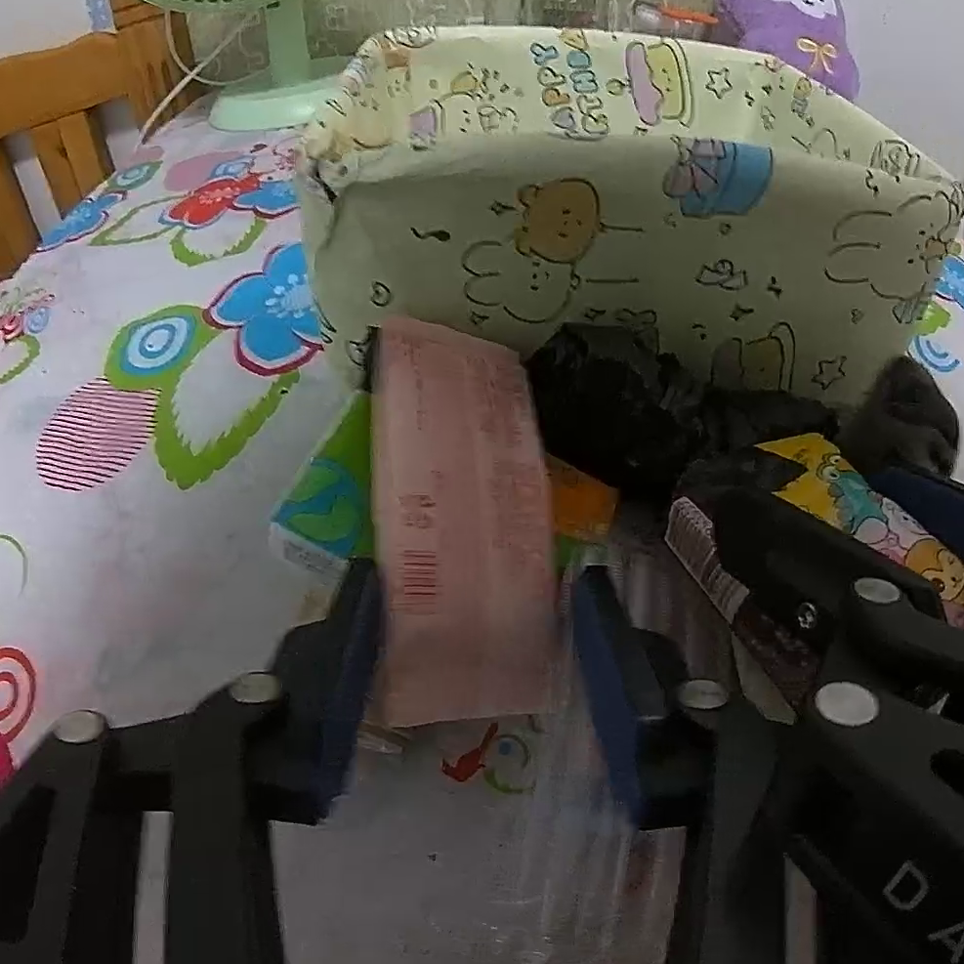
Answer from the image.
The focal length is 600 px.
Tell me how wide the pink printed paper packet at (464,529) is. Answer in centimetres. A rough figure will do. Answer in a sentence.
To grasp the pink printed paper packet at (464,529), the gripper must open about 4 centimetres.

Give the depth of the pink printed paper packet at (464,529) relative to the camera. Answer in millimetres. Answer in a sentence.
In this image, the depth of the pink printed paper packet at (464,529) is roughly 125 millimetres.

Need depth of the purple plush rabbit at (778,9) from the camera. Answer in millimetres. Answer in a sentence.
Measured from the camera, the purple plush rabbit at (778,9) is 405 millimetres away.

